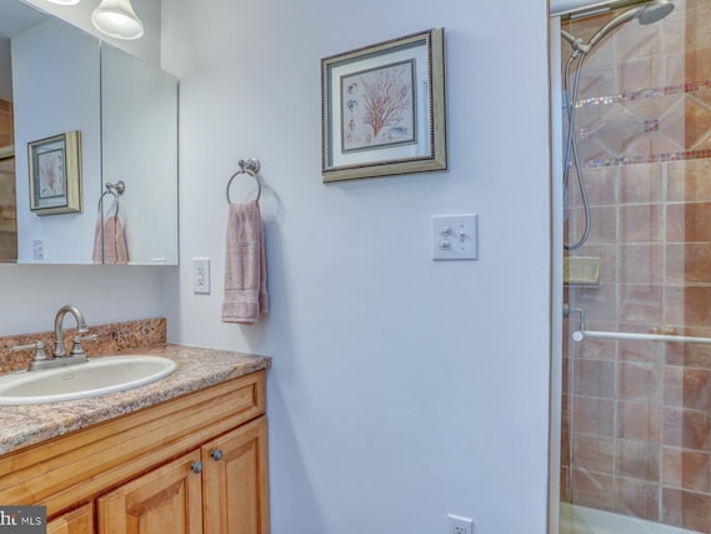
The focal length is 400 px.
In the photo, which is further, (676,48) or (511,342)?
(676,48)

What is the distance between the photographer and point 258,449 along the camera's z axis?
4.40 ft

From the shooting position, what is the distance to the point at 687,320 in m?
1.40

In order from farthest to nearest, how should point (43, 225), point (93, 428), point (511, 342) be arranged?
point (43, 225) → point (511, 342) → point (93, 428)

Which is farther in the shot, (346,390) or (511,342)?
(346,390)

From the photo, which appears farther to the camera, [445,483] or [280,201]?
[280,201]

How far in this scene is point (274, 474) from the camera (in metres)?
1.38

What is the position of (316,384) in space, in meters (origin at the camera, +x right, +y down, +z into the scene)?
(-0.12, 0.38, 1.30)

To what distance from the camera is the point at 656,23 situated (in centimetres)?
121

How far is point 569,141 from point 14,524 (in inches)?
59.8

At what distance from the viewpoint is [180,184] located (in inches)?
62.2

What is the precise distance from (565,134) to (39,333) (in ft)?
5.41

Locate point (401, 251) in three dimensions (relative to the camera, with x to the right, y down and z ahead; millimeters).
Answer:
(134, -43, 1165)

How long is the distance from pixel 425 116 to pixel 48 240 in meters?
1.20

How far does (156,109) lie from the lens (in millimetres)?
1535

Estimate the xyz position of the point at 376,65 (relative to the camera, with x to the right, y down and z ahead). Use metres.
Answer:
(0.06, -0.59, 1.18)

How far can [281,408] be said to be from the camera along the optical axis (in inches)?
53.7

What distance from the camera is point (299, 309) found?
4.37ft

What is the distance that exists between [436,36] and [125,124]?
1121 mm

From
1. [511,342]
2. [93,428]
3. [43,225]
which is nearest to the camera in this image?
[93,428]

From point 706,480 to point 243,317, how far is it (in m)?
1.72

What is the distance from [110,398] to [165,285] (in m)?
0.75

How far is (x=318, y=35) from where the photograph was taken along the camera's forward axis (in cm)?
129
